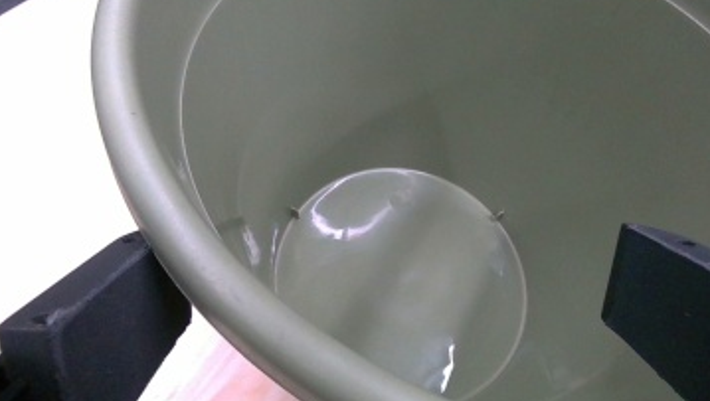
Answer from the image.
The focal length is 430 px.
Question: camera to the spot at (457, 396) distance pls
In inches, please.
Answer: 6.5 in

Question: depth of the spot at (121, 81)
In inches, please.
Answer: 3.3 in

Question: Tell me how far into the scene the spot at (406, 143) sits, measured from the camera. In inches, please.
Answer: 7.8 in

Question: Compared with the spot at (30, 93), is the spot at (455, 180) farther from the camera?
Answer: No

